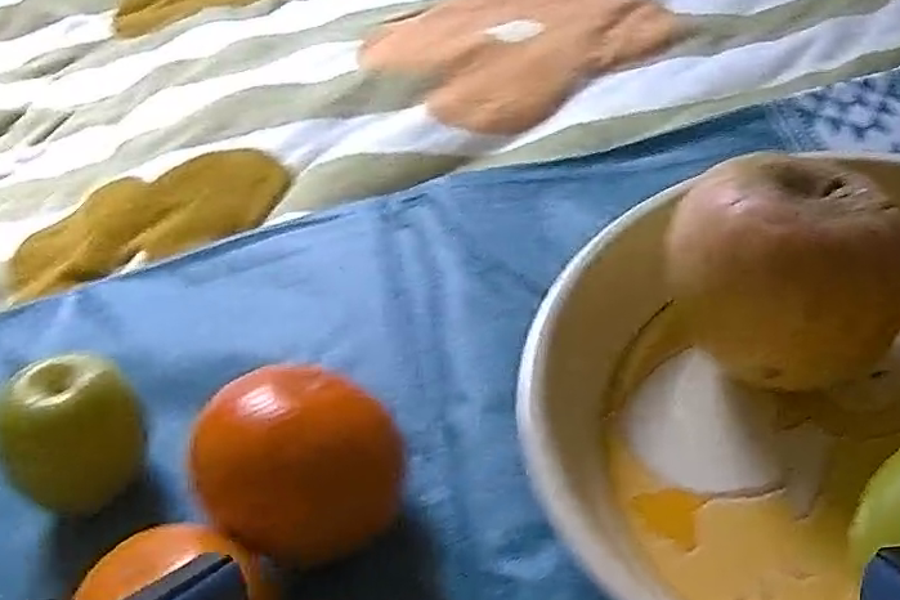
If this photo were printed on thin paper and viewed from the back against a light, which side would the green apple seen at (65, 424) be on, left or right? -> right
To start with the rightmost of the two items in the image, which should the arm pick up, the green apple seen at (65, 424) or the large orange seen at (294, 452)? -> the large orange
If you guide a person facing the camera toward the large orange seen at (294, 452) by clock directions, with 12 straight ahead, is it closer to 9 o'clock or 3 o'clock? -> 3 o'clock
